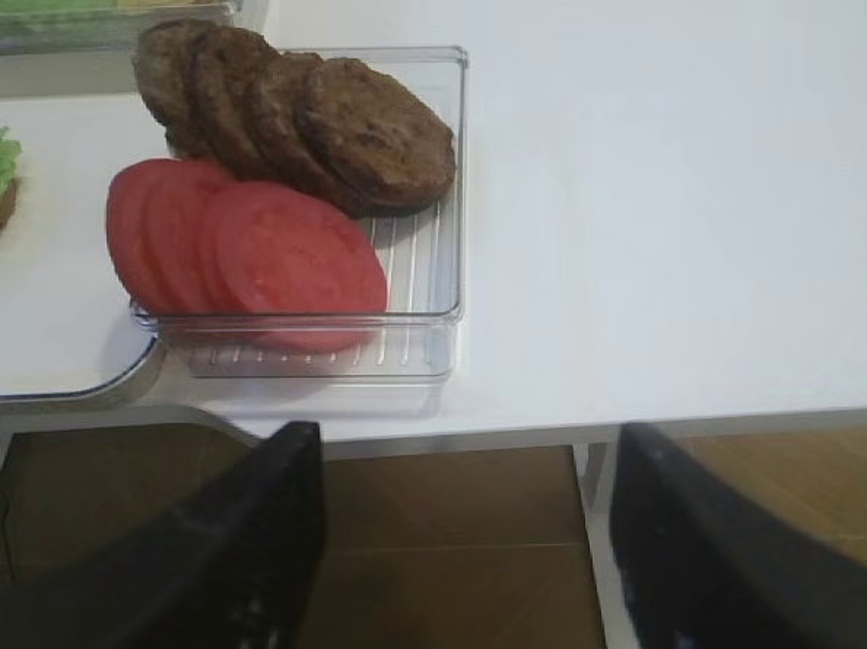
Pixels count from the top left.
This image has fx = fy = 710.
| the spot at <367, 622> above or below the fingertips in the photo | Below. |
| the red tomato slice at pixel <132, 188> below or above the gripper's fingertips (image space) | Above. |
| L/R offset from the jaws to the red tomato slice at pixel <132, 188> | 13.6 cm to the left. |
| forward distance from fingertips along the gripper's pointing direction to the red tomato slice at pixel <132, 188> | 18.7 cm. |
